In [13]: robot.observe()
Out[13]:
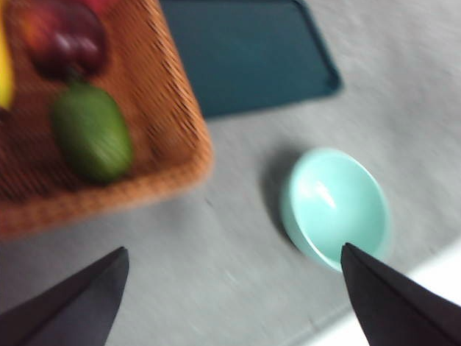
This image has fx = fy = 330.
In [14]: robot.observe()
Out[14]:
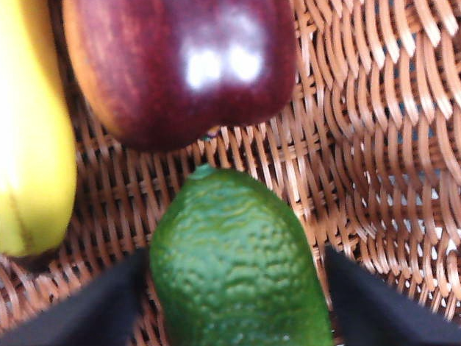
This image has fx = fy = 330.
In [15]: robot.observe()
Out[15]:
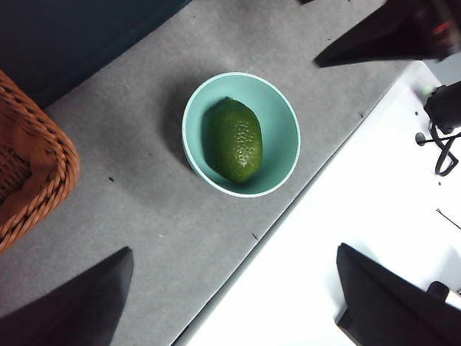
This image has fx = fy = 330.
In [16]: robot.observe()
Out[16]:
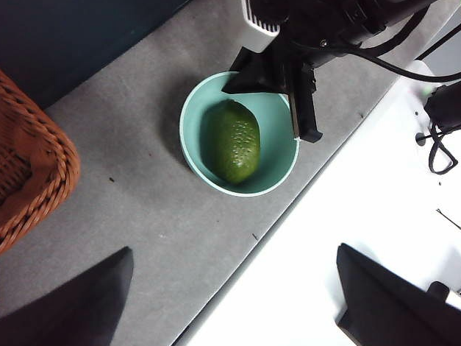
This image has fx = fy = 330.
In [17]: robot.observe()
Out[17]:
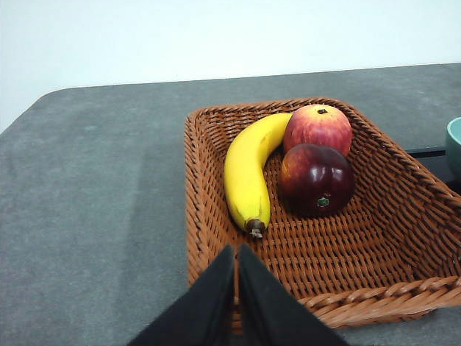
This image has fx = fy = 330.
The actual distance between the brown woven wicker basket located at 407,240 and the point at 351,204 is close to 6.8 cm.
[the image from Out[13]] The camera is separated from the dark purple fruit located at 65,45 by 26.4 cm.
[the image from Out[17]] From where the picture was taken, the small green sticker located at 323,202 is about 28.9 cm away.
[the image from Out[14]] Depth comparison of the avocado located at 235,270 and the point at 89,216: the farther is the point at 89,216.
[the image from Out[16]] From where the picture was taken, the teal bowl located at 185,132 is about 31.7 cm away.
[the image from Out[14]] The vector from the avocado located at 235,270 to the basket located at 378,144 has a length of 7.2 cm.
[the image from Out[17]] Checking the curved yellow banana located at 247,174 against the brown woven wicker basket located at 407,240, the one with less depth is the brown woven wicker basket.
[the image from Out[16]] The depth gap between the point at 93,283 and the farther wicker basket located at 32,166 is 18.6 cm.
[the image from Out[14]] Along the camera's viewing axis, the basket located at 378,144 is 12.2 cm out.
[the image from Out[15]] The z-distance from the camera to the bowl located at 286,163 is 33.4 cm.
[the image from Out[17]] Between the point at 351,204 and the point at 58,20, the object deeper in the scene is the point at 58,20.
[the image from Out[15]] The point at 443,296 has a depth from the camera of 41.0 cm.
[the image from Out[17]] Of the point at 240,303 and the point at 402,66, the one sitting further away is the point at 402,66.
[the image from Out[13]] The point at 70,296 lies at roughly 8.8 cm from the camera.
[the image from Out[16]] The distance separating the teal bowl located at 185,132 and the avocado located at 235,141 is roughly 4.7 cm.
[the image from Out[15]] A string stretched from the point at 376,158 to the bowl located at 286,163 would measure 17.1 cm.
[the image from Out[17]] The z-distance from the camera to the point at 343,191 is 28.8 cm.
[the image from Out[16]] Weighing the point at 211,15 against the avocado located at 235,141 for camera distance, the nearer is the avocado located at 235,141.
